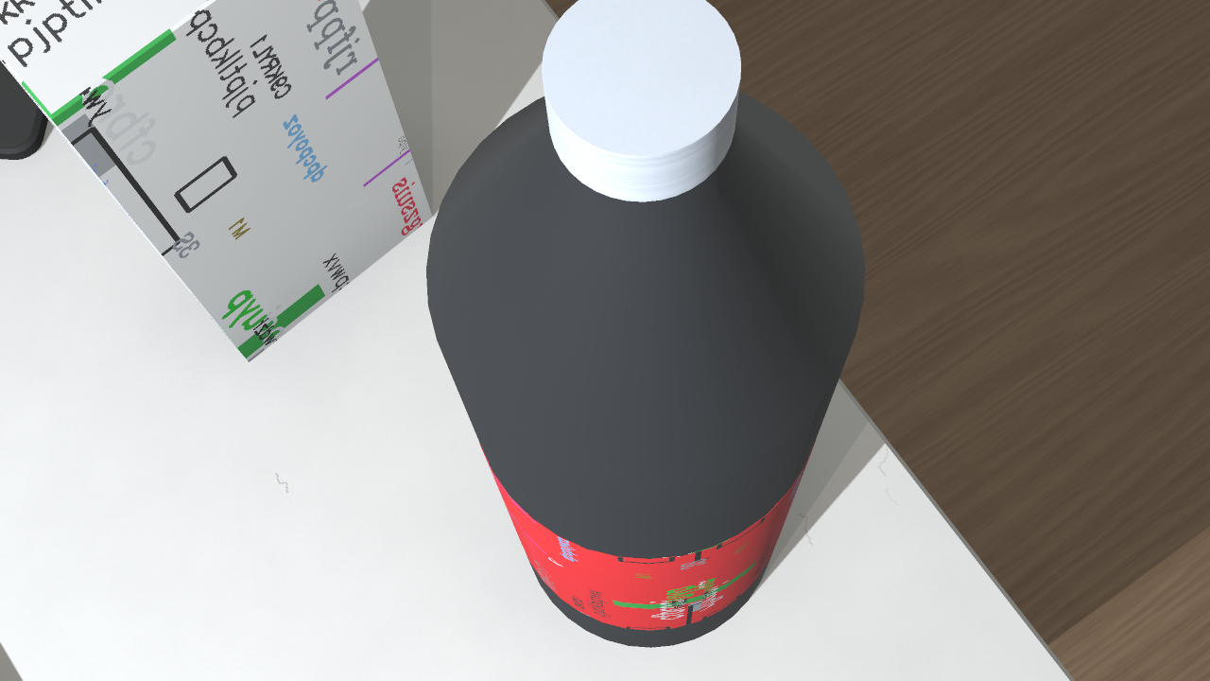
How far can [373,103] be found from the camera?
463 millimetres

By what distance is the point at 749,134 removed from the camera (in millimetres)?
250

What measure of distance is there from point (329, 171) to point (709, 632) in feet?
0.655

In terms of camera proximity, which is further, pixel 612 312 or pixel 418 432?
pixel 418 432

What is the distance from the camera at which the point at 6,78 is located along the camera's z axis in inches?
22.50

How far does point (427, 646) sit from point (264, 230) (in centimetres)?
15.1

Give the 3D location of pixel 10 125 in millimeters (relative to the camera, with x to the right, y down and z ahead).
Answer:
(-229, -83, 564)

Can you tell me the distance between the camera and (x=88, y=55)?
0.366 metres

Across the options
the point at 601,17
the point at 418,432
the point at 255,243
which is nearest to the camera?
the point at 601,17

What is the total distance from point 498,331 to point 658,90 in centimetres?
6.8

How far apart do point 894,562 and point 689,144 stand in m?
0.321

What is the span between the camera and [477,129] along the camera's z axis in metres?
0.567

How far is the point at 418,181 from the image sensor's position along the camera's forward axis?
52.4 centimetres

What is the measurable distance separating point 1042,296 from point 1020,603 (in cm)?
27.1

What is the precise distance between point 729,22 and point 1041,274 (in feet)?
1.220

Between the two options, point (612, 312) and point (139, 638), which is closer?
point (612, 312)

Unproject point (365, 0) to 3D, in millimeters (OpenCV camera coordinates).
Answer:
(-96, -136, 588)

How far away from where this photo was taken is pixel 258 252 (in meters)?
0.481

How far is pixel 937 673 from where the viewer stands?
493 mm

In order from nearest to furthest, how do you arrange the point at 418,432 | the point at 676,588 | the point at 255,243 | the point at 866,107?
the point at 676,588, the point at 255,243, the point at 418,432, the point at 866,107

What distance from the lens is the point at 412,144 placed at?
56.5cm

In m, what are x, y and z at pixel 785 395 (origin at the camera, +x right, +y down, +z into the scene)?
(0.034, 0.010, 0.276)
